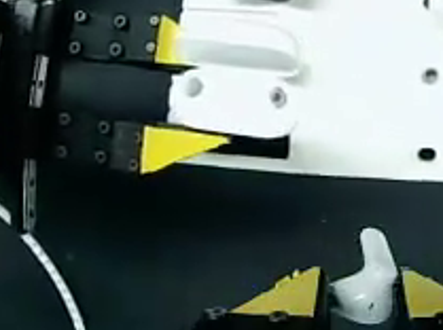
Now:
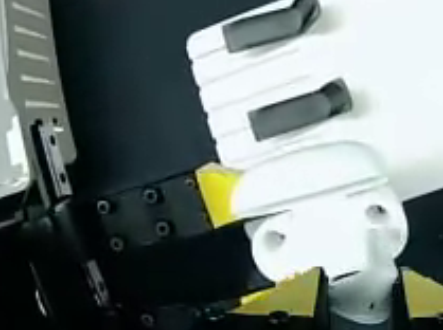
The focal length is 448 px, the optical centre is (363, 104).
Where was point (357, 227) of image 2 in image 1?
[261, 105]
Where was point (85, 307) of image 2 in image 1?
[19, 92]
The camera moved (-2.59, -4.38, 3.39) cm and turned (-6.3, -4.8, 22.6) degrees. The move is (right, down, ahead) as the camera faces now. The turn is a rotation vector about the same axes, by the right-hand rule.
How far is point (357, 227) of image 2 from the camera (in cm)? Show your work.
Same point in image 1: (261, 105)
Lens distortion: small
Corrected for the turn = (261, 105) rotated by (6.3, 4.8, -22.6) degrees = (297, 89)
Parallax in y = 89 - 227 = -138 px
Pixels from centre = 89 - 104 = -15 px
Depth = (focal length * move down - pixels from centre * move ahead) / parallax = (448 * (-4.38) - (-15) * 3.39) / (-138) = (-1962.24 - (-50.85)) / (-138) = -1911.39 / (-138) = 13.9 cm
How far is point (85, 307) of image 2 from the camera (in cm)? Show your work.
Same point in image 1: (19, 92)
Lens distortion: too large to triangulate
Estimated depth ~ 13.2 cm
